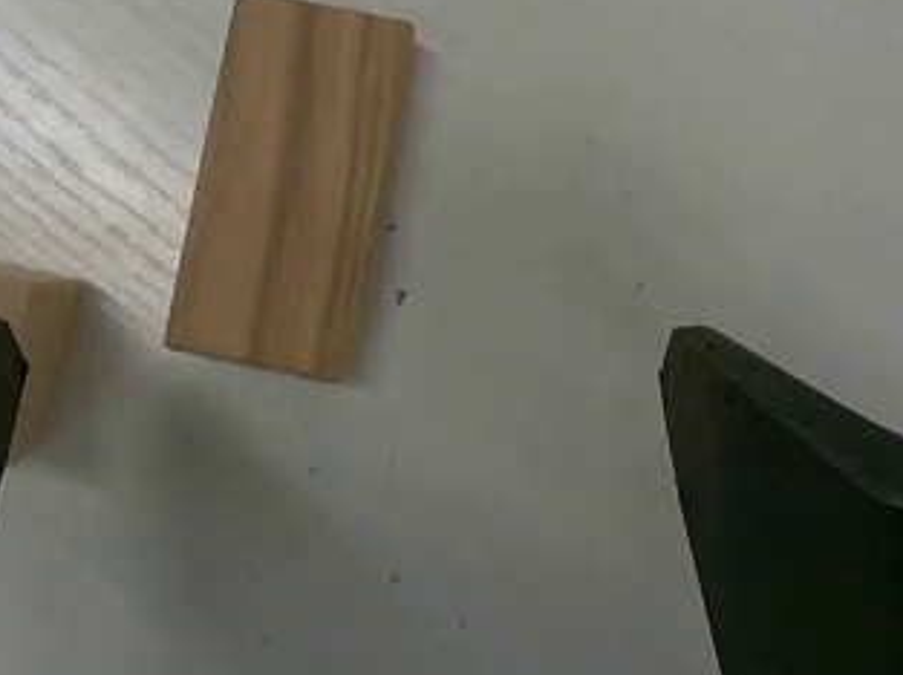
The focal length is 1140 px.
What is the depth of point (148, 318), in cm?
19.1
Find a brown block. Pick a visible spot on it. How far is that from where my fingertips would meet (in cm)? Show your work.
Where the fingertips would meet: pixel (336, 351), depth: about 14.9 cm
Brown block: pixel (313, 76), depth: about 17.9 cm
Forward = object depth - fingertip depth = 17.9 - 14.9 = 3.0 cm
Right of the fingertips: about -0.5 cm
Down from the fingertips: about -3.9 cm
Total distance = sqrt(forward^2 + right^2 + down^2) = sqrt(3.0^2 + (-0.5)^2 + (-3.9)^2) = 4.9 cm
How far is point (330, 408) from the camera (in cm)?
19.1
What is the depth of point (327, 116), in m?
0.179
